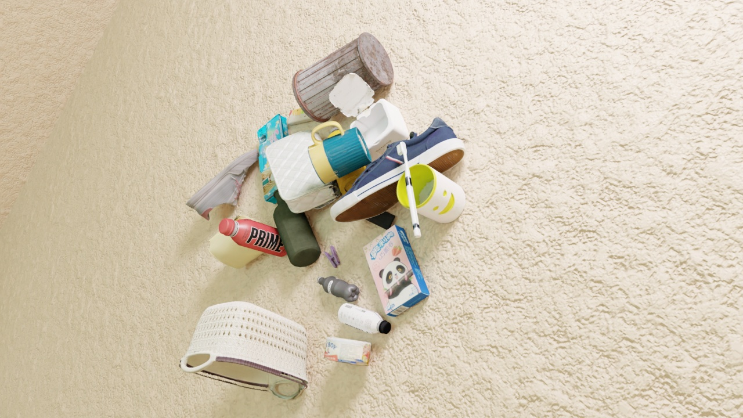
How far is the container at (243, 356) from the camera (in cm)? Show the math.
Opposite edges: (186, 350), (308, 383)
Real size across the view ≈ 25.1 cm
Apparent size = √((308 - 186)² + (383 - 350)²) = 126 px
Focal length ≈ 530 px
Distance from the camera = focal length · real size / apparent size = 530 · 25.1 / 126 = 105.6 cm
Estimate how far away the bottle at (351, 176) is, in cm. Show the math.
Opposite edges: (334, 130), (345, 193)
Real size across the view ≈ 13.7 cm
Apparent size = √((345 - 334)² + (193 - 130)²) = 64 px
Distance from the camera = focal length · real size / apparent size = 530 · 13.7 / 64 = 113.5 cm
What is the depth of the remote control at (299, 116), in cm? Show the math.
Opposite edges: (287, 125), (312, 119)
Real size across the view ≈ 6.4 cm
Apparent size = √((312 - 287)² + (125 - 119)²) = 26 px
Distance from the camera = focal length · real size / apparent size = 530 · 6.4 / 26 = 130.5 cm
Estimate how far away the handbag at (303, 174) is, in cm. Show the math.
Opposite edges: (283, 137), (318, 208)
Real size across the view ≈ 18.1 cm
Apparent size = √((318 - 283)² + (208 - 137)²) = 79 px
Distance from the camera = focal length · real size / apparent size = 530 · 18.1 / 79 = 121.4 cm
